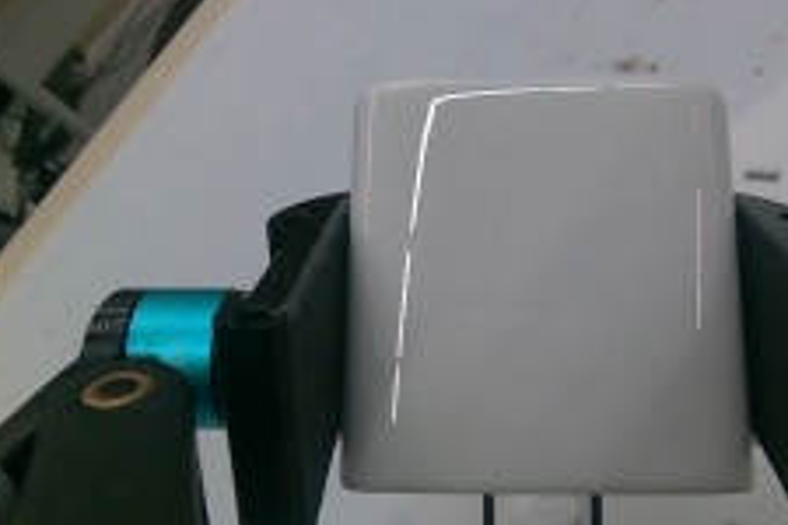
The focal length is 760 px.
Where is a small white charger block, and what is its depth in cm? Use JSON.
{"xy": [544, 351], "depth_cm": 7.7}
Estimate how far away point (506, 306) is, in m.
0.079
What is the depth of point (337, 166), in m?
0.296
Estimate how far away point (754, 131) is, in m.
0.176
